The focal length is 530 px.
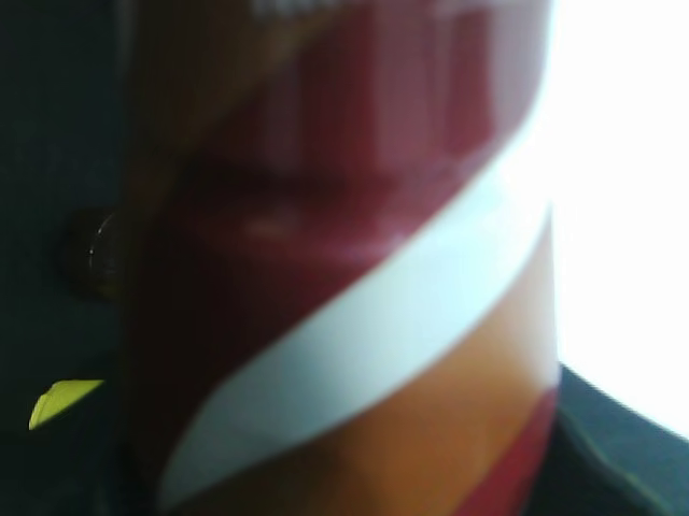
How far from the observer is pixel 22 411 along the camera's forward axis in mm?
333

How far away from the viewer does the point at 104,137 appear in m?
0.409

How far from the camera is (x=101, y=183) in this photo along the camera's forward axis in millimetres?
403

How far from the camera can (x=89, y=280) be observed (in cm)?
36.8

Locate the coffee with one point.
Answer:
(345, 270)

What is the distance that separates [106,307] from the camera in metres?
0.404

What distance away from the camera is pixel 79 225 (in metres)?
0.372

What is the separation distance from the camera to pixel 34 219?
13.62 inches
